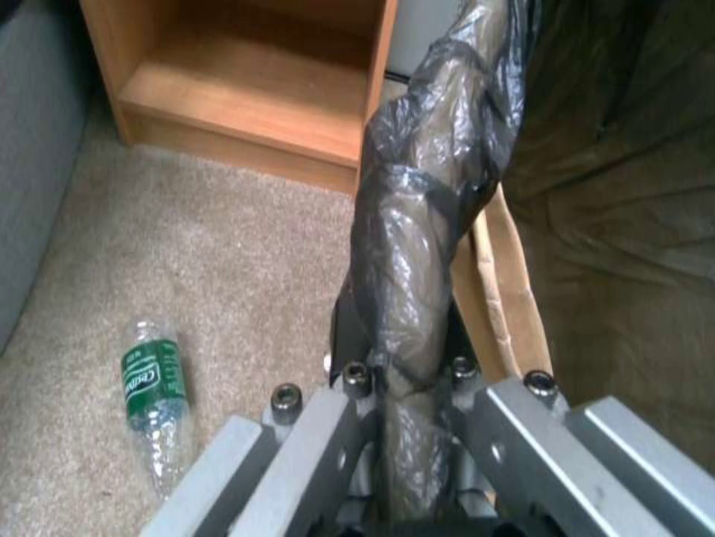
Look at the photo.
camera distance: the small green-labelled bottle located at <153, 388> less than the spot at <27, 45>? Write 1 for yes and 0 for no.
1
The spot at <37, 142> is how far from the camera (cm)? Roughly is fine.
About 49cm.
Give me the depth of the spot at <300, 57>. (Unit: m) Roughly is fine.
About 0.71m.
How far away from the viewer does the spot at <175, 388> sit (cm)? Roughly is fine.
About 42cm.
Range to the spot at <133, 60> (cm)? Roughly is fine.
About 60cm.
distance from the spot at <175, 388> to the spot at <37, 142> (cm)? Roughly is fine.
About 33cm.
